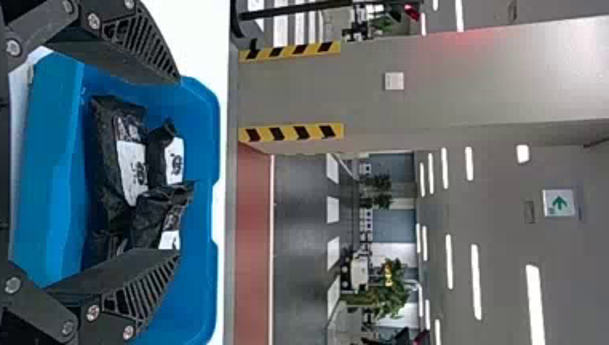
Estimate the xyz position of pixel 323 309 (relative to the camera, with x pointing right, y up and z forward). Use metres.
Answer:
(0.343, -2.462, 6.308)

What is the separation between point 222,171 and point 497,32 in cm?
240.7

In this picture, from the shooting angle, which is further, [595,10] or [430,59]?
[595,10]

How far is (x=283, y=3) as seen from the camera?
3965 millimetres

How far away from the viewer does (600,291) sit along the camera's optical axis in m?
2.751

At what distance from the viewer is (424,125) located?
7.656 feet

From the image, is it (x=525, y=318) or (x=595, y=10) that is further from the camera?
(x=525, y=318)

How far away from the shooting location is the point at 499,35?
2.308 m

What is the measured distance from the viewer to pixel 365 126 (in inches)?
95.27

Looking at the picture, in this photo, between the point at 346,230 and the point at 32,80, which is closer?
the point at 32,80

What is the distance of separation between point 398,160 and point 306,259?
22.163ft

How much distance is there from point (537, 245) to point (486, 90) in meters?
2.405

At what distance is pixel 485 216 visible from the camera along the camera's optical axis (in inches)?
217.98

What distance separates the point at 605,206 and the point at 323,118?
2232 mm

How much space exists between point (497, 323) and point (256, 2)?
5409 millimetres

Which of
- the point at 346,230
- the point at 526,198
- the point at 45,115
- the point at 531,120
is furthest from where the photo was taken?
the point at 346,230

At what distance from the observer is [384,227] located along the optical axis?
10989 millimetres

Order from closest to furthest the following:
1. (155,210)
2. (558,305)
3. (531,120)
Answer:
(155,210)
(531,120)
(558,305)

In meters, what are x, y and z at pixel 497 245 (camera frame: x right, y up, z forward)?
(2.799, -1.051, 5.050)

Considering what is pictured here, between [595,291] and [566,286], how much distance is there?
43.9 centimetres

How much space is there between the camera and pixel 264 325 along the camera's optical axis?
123.75 inches

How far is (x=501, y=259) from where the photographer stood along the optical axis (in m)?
4.931

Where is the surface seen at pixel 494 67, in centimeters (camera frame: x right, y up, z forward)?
(126.1, 69.7, 228.5)
